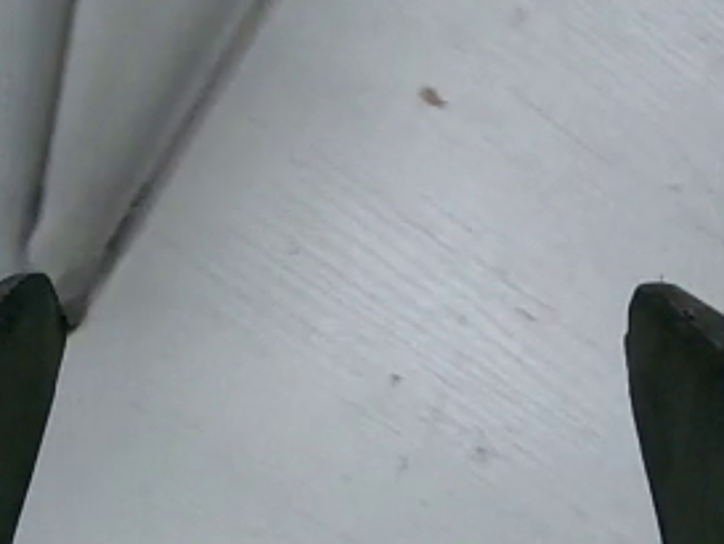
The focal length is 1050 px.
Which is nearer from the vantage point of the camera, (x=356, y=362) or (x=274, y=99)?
(x=274, y=99)

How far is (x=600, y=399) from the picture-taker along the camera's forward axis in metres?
0.301

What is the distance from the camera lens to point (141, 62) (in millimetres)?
258

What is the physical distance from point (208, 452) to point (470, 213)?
100 millimetres

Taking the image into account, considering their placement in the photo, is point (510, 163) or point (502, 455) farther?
point (502, 455)

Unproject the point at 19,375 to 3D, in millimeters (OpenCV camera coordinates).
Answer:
(-45, 14, 140)

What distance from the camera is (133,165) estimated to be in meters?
0.268

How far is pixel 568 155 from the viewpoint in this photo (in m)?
0.273

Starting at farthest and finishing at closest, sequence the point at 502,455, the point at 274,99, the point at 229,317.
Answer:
the point at 502,455, the point at 229,317, the point at 274,99

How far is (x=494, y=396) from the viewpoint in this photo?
0.298 meters

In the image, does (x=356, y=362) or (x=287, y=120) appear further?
(x=356, y=362)

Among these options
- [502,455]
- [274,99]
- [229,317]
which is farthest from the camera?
[502,455]

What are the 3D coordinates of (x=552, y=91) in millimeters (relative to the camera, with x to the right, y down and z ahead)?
(50, -47, 267)

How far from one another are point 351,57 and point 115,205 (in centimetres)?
7.2

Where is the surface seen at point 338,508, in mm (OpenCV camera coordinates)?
(-7, 68, 308)

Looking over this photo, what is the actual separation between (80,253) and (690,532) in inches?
7.59

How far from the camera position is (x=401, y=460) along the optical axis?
0.304 m

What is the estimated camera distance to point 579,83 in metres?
0.267

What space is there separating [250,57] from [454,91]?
0.053 meters

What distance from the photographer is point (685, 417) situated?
0.402 feet

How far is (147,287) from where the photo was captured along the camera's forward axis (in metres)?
0.280

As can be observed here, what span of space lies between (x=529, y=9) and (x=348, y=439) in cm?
12.9

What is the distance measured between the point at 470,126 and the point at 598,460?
0.108 meters
